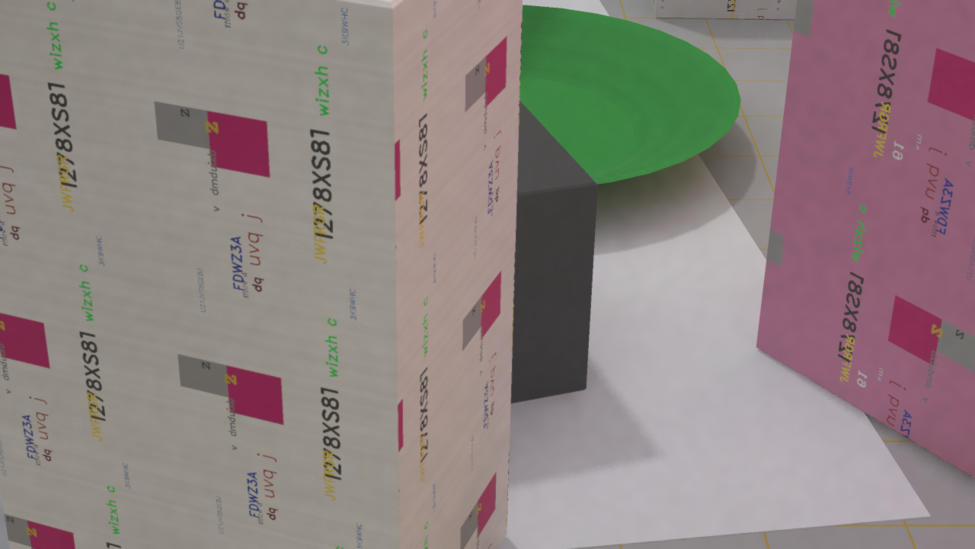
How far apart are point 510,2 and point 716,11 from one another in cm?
41.3

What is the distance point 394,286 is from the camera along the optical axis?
287 millimetres

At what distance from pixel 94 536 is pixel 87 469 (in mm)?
18

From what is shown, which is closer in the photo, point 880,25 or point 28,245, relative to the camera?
point 28,245

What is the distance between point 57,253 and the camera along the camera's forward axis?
0.313 metres

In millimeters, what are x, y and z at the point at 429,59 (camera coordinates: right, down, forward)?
(-10, -38, 281)

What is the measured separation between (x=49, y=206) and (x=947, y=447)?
0.795 feet

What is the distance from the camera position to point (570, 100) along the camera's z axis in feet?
2.037

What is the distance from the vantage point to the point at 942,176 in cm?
39.5

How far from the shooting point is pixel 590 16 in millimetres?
656

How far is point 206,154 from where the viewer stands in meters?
0.288

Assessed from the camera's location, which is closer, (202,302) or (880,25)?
(202,302)

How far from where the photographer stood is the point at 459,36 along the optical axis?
11.54 inches

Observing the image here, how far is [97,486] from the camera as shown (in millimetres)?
340

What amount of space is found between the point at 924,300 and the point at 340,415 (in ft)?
0.584

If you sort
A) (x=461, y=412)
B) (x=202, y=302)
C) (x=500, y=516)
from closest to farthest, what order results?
(x=202, y=302)
(x=461, y=412)
(x=500, y=516)

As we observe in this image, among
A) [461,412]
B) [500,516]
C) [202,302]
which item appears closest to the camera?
[202,302]

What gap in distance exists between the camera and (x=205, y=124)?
0.936ft

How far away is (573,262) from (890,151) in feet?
0.286

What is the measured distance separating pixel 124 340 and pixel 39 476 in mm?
49

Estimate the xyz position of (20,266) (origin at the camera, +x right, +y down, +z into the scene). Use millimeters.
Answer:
(-94, -2, 318)

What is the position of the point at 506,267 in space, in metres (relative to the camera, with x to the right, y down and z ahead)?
(0.004, -0.002, 0.348)
